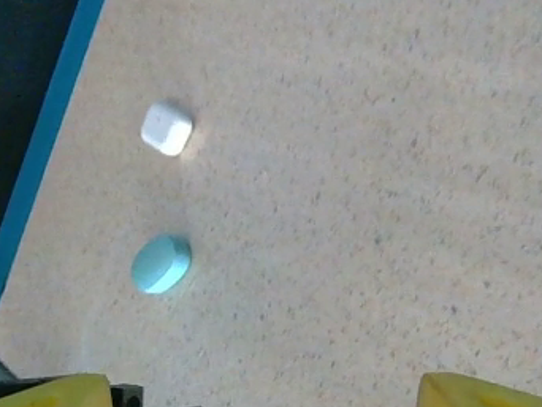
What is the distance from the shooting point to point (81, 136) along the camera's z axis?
0.701m

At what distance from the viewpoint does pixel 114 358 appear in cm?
59.0

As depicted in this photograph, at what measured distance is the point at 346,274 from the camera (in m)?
0.454

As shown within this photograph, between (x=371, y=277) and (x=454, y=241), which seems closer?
(x=454, y=241)

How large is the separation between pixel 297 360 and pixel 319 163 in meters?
0.150

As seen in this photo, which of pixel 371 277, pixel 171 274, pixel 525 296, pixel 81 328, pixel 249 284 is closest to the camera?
pixel 525 296

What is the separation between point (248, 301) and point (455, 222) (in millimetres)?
181

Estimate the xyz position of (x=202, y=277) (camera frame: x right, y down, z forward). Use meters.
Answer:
(-0.060, 0.064, 0.542)

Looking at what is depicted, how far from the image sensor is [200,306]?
537 millimetres

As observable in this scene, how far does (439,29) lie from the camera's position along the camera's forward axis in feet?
1.455

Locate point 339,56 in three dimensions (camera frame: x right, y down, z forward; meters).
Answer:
(0.055, -0.118, 0.495)

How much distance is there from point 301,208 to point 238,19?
205 mm

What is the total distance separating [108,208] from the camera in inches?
25.37

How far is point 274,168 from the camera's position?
1.688 feet

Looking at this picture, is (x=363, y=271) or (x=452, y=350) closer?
(x=452, y=350)

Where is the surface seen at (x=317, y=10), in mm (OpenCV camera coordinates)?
(39, -164, 519)

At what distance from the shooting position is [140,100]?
64.6 centimetres

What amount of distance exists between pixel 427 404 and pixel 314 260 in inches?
15.12

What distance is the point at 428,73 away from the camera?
0.443 metres

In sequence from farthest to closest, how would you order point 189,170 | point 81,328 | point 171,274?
point 81,328, point 189,170, point 171,274

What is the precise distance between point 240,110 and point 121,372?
268mm

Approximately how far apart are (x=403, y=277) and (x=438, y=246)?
0.032m
